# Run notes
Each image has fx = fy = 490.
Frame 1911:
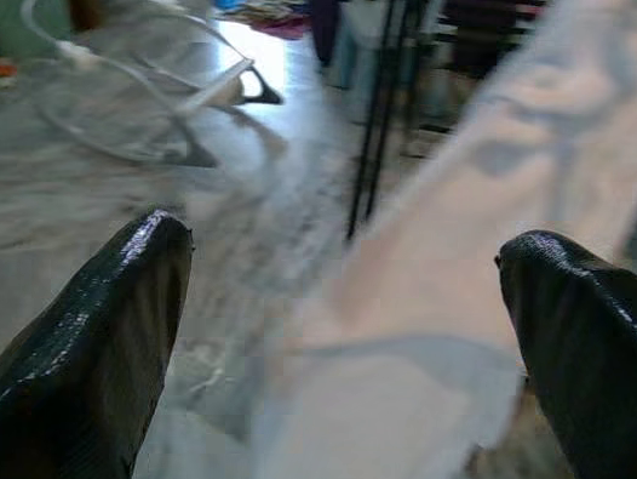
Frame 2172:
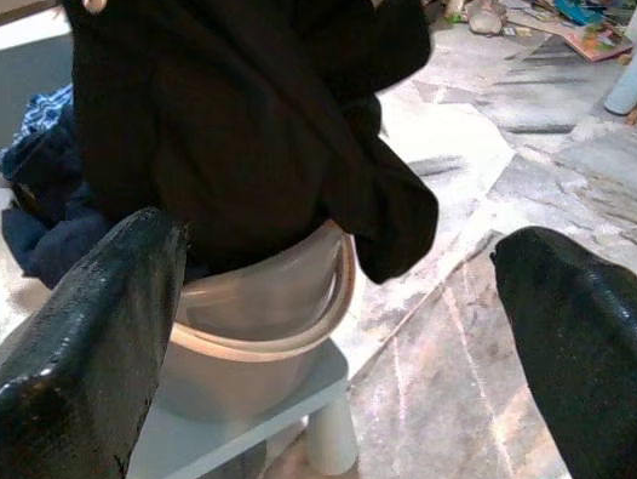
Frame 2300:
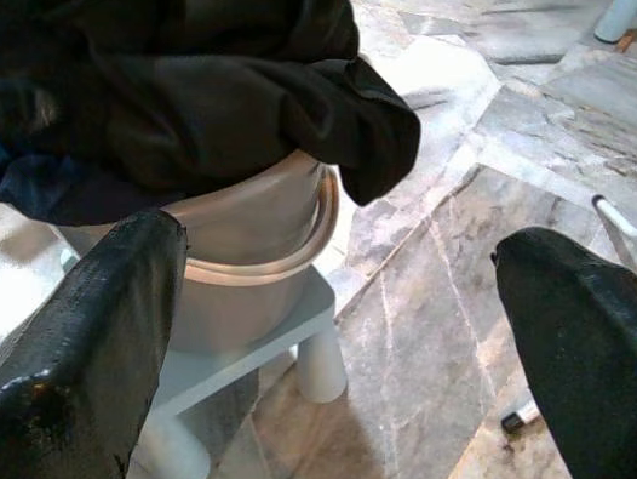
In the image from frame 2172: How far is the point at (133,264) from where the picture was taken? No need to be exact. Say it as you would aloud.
Seven centimetres
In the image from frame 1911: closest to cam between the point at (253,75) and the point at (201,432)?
The point at (201,432)
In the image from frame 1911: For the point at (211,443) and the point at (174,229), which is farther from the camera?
The point at (211,443)
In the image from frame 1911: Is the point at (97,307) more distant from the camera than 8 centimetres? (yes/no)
No
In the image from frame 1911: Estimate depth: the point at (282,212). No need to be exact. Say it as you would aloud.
One hundred sixteen centimetres
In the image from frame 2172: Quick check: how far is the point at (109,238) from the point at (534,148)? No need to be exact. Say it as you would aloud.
One hundred thirty-six centimetres
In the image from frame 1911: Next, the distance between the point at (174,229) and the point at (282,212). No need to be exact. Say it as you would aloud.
One hundred seven centimetres
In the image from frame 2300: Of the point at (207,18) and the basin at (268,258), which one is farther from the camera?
The basin at (268,258)
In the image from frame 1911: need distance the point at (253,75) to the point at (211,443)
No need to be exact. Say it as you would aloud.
Ninety-seven centimetres
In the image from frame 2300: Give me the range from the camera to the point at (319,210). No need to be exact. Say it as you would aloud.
Forty-five centimetres
